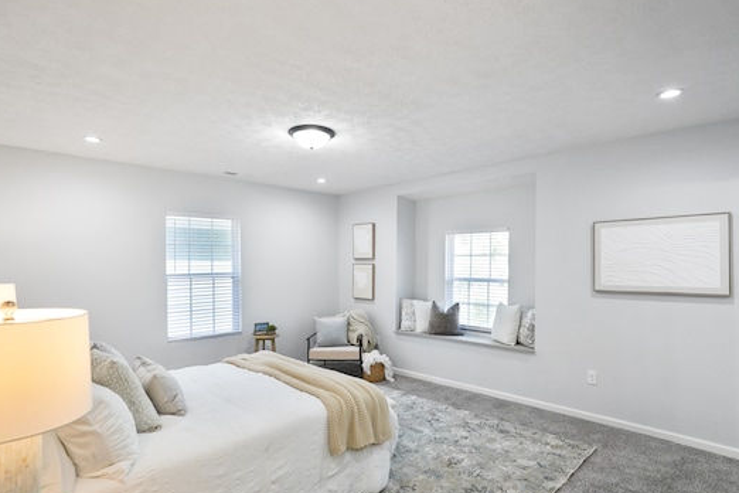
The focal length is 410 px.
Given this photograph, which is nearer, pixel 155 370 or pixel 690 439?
pixel 155 370

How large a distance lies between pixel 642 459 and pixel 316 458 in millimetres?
2536

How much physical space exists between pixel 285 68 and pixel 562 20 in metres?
1.44

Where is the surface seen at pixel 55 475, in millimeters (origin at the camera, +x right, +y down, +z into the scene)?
(-1249, 911, 1587)

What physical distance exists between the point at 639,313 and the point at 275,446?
10.8ft

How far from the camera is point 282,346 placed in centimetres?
572

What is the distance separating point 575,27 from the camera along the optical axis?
1.99 m

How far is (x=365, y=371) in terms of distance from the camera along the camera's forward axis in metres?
5.21

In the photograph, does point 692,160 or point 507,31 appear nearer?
point 507,31

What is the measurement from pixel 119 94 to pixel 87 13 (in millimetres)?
911

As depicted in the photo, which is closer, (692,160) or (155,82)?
(155,82)

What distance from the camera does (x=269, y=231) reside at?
5652mm

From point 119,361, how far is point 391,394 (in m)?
3.10

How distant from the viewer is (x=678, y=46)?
2142 millimetres

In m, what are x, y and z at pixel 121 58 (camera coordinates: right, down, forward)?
(-1.35, -1.01, 2.24)

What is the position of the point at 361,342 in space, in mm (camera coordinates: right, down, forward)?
(-109, 1289, 5443)

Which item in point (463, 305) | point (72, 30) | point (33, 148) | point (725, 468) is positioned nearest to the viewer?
point (72, 30)

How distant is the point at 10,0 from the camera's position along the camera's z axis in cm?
177

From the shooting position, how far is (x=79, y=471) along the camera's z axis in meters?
1.73

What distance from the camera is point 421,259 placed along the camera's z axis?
594cm

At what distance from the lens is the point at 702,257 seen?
10.9 feet

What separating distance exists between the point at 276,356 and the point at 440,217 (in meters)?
3.13

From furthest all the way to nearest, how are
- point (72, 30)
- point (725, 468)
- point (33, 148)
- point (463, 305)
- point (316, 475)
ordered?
1. point (463, 305)
2. point (33, 148)
3. point (725, 468)
4. point (316, 475)
5. point (72, 30)
